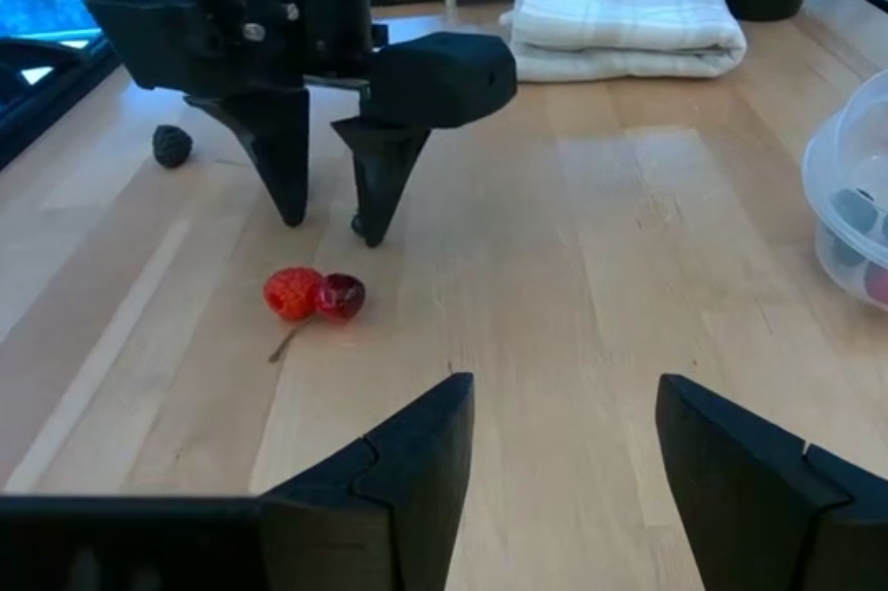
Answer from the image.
Input: If you convert top-origin pixel y to y-up coordinates using y' = height - y, which has the smaller y', the red cherry seen at 340,295 or the blackberry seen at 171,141?
Output: the red cherry
Input: To get the red cherry seen at 340,295 sliding toward the blackberry, which side of it do I hit, right or left, camera view?
Output: right
Input: Suppose the picture is rotated 270 degrees counterclockwise. Is the blackberry then in the top or bottom half?
Output: top
Input: Would packing the red cherry seen at 340,295 away shrink the tally of items left of the gripper in the camera's view?
Output: yes
